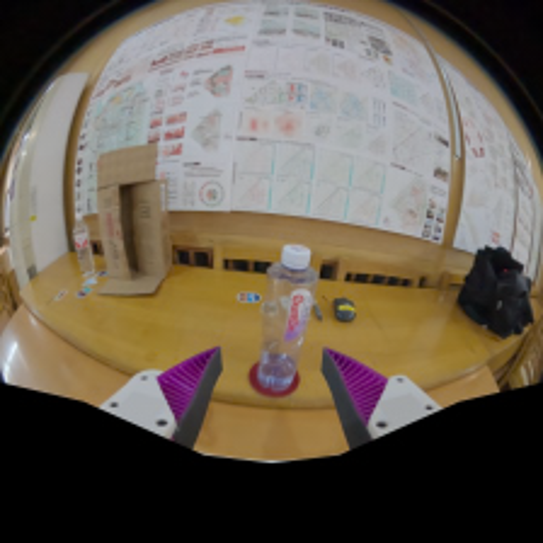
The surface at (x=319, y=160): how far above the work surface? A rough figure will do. 38 centimeters
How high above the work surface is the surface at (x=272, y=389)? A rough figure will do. 0 centimeters
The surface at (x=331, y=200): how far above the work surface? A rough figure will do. 26 centimeters
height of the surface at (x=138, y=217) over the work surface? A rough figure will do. 20 centimeters
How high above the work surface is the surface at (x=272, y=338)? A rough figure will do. 12 centimeters
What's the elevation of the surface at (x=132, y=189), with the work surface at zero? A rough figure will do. 28 centimeters
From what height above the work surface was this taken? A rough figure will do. 31 centimeters
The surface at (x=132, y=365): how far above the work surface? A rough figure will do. 0 centimeters
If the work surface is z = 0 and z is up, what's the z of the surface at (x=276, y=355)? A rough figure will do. 9 centimeters
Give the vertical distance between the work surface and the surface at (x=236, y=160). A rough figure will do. 36 centimeters
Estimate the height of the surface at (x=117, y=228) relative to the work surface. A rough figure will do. 18 centimeters
